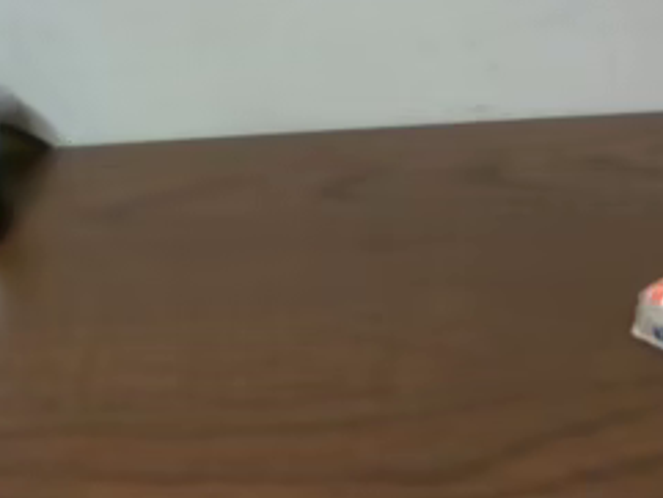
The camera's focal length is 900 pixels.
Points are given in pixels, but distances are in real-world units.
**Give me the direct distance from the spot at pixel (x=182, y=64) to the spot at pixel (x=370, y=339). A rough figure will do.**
26 centimetres

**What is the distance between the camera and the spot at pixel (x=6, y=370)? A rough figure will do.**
40 centimetres

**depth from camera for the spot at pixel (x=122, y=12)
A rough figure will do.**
55 centimetres

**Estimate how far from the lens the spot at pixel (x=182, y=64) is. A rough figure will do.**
57 centimetres

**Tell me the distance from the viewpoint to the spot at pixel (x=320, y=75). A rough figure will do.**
58 centimetres

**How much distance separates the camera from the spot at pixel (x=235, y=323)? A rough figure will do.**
42 centimetres

